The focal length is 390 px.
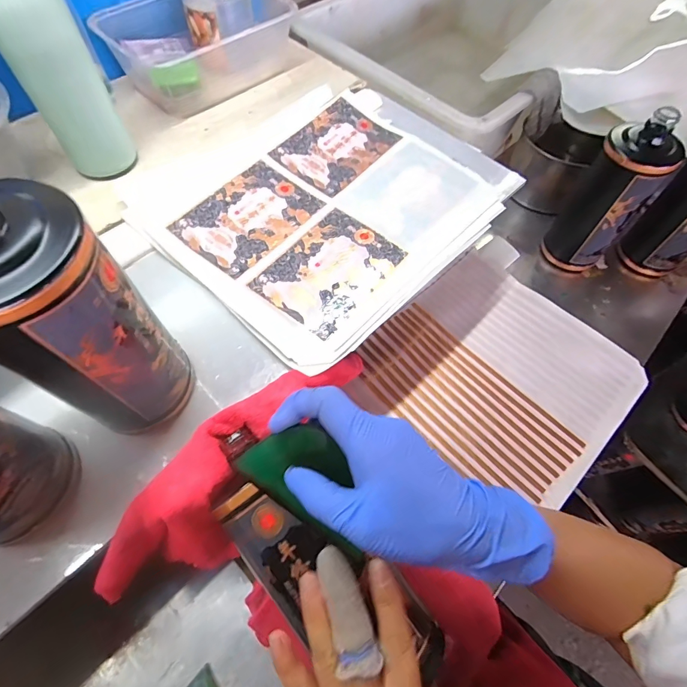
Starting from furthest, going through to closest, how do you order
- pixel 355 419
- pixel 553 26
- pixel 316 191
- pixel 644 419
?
pixel 553 26 → pixel 644 419 → pixel 316 191 → pixel 355 419

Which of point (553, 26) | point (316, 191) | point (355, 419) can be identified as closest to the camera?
point (355, 419)

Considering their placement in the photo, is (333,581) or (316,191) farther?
(316,191)

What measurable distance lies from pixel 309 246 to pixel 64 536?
30.8 centimetres

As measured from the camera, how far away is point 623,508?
0.665 meters

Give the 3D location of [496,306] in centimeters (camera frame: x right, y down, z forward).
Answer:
(20.3, -4.9, 51.4)

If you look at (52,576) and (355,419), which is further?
(52,576)

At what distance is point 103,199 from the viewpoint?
394 millimetres

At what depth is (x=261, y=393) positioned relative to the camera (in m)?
0.293

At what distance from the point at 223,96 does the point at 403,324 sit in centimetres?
36.3

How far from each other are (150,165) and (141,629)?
1.488ft

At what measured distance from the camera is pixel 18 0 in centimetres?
29.3

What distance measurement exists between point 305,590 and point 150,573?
0.202 metres

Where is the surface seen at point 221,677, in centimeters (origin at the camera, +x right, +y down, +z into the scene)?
(-10.2, 28.1, 31.6)

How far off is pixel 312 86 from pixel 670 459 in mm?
691

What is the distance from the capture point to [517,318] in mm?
505

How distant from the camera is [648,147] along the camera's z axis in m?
0.424

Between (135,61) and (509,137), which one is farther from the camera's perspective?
(509,137)

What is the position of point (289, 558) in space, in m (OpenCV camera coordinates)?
(-0.033, 0.133, 0.234)

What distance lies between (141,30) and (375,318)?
0.473m

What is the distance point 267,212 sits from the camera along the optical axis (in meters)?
0.402

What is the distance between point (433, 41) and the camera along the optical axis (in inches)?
32.26

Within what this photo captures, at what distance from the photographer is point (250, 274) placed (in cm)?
36.2
